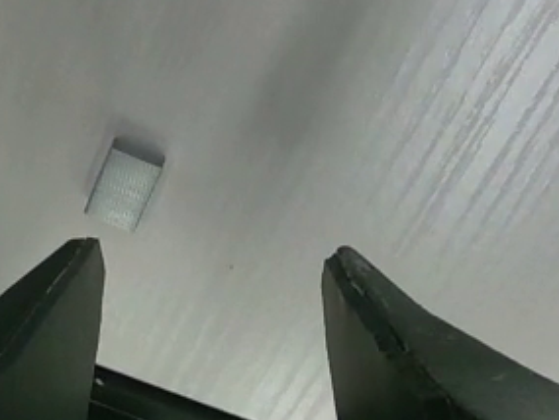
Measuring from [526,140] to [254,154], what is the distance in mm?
60

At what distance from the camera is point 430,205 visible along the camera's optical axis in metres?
0.181

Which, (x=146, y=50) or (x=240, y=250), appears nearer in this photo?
(x=146, y=50)

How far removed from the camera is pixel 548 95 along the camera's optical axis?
6.61 inches

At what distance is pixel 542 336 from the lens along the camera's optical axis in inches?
7.89

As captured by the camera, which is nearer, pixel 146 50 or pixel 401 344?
pixel 401 344

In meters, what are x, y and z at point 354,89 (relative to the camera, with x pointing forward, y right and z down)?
(0.167, 0.016, -0.026)

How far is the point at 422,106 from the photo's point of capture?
169 millimetres

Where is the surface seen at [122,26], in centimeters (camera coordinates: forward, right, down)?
(15.9, -3.3, -3.9)

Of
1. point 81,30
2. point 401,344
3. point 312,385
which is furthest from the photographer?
point 312,385

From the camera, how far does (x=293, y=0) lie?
157 millimetres

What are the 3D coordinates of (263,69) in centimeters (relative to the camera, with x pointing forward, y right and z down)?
(16.4, -0.4, -3.0)

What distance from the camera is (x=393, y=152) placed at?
0.572 feet

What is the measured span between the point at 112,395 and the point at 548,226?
120 millimetres

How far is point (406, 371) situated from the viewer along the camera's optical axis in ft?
0.291

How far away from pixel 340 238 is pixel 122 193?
2.08 inches

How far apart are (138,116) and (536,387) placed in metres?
0.110

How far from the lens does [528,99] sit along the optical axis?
0.168 m

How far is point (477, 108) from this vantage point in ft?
0.555

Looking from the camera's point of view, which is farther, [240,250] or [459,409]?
[240,250]

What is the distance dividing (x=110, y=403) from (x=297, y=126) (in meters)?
0.095

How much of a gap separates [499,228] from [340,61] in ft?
0.184

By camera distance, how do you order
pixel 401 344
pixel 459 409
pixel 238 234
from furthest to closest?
pixel 238 234
pixel 401 344
pixel 459 409
